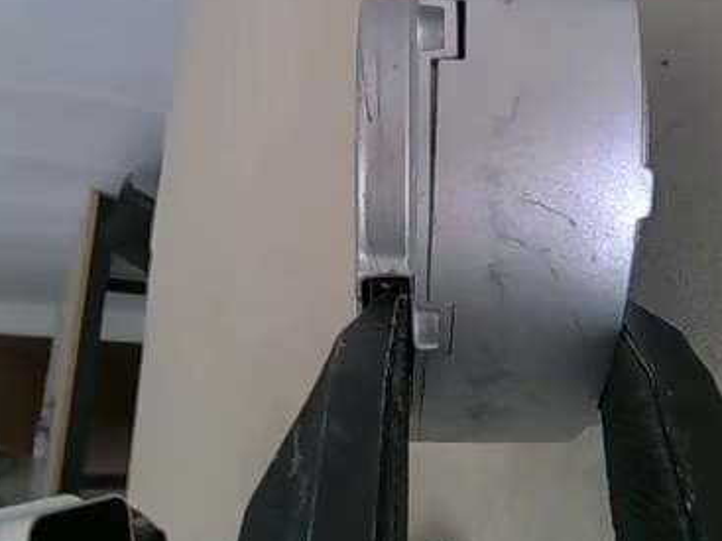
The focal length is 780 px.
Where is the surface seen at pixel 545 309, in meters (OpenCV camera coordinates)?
(0.020, 0.004, 0.085)

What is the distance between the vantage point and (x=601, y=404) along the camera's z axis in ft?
0.300

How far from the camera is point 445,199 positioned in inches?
3.23

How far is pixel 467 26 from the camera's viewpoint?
8.2 centimetres

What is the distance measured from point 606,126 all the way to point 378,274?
0.101 ft

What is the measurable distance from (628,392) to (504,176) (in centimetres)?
2.6

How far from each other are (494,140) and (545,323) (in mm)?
21

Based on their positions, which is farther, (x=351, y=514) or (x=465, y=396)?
(x=465, y=396)

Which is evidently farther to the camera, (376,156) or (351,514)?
(376,156)

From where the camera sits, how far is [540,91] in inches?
3.16

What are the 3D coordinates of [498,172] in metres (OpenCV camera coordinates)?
(0.015, -0.011, 0.081)

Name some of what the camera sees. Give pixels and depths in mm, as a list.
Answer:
- lid [384,130]: 91 mm

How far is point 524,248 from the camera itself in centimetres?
8.2

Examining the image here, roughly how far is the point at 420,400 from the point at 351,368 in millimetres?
17

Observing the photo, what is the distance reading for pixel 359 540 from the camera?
2.59 inches

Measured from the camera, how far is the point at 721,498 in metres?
0.068

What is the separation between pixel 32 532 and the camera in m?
0.204
